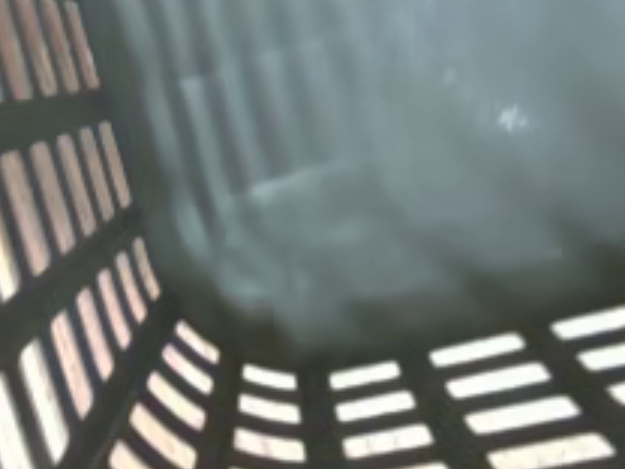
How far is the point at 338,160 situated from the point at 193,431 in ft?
0.344

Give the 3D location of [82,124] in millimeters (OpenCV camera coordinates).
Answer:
(-62, -29, 259)

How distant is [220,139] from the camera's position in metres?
0.310

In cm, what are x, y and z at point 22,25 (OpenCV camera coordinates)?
(-6.9, -4.9, 22.9)

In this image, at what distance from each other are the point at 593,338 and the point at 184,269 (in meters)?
0.124

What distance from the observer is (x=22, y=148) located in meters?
0.209

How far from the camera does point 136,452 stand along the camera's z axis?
0.217 meters

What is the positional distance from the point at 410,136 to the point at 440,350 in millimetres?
68

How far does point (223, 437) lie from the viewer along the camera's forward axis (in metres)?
0.256

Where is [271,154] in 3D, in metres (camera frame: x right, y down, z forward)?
(-0.014, -0.024, 0.313)

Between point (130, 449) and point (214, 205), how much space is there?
113mm

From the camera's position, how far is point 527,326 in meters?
0.325

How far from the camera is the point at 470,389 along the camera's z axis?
29.0 cm

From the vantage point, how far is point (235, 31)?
1.007 ft

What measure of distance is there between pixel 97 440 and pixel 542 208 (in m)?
0.174

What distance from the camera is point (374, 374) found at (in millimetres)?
313

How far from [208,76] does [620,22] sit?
0.122 metres

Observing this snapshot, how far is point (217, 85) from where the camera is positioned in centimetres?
30.8
